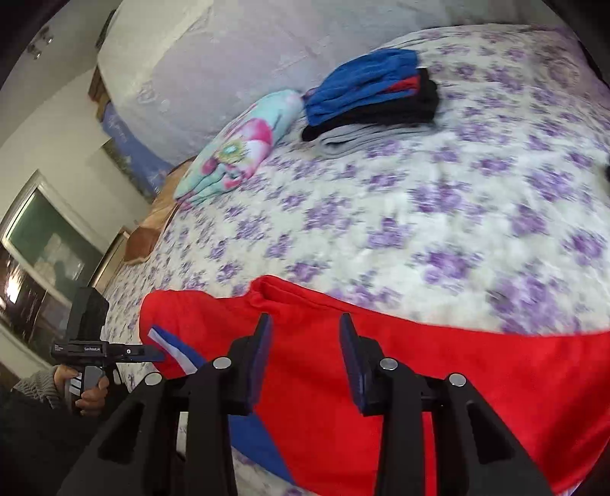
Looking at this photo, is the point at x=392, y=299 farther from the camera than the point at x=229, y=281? No
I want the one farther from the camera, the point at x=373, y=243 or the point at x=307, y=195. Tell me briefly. The point at x=307, y=195.
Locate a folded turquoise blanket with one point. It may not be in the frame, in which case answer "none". x=236, y=145
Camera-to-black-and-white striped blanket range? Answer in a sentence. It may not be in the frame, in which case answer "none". none
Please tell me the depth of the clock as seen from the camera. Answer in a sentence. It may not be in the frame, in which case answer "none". none
